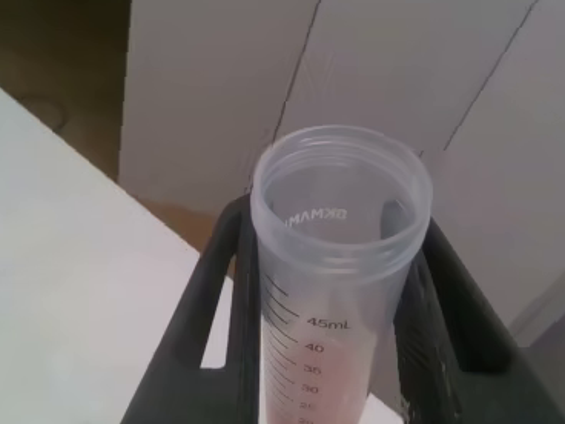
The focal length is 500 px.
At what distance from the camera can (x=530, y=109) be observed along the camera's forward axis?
825 mm

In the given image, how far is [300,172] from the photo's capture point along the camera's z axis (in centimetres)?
11.5

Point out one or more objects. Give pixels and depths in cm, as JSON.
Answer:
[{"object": "tube", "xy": [332, 338], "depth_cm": 10.7}]

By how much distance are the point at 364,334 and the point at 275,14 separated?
1104 millimetres

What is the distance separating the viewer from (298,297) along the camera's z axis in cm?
10.1

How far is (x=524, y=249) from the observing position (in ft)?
2.611

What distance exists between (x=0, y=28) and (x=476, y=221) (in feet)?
6.673

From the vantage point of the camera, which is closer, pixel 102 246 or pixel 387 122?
pixel 102 246

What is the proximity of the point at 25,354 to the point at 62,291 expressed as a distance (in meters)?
0.058

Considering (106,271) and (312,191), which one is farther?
(106,271)

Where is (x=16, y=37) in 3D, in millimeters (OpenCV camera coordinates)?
(-1076, -702, 2033)

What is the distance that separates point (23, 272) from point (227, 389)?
1.218 feet

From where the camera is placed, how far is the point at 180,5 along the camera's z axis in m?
1.127

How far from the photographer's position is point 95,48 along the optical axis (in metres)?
2.118

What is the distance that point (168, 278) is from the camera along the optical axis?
1.377ft

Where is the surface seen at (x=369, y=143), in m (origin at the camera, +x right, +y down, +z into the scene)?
(0.019, -0.015, 0.111)

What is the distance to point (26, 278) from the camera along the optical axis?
1.261ft

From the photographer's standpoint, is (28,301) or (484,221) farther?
(484,221)
